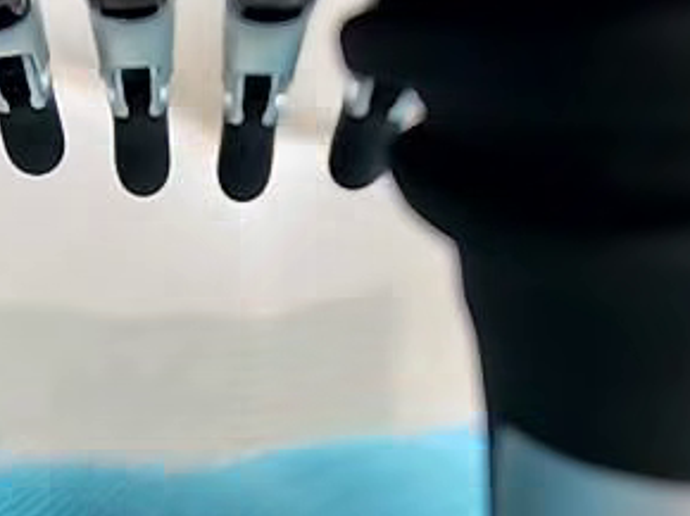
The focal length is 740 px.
Q: Estimate the camera's range to the spot at [474, 293]. Report lengths in centimetres. Tell me briefly.
A: Estimated at 6.7 cm.
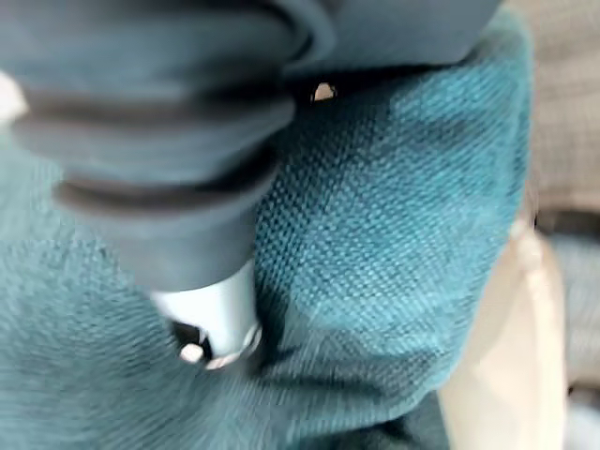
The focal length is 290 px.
Q: Estimate the camera's range to the spot at [406, 387]. Report lengths in centimetres. Tell me briefly.
A: Estimated at 9.3 cm.
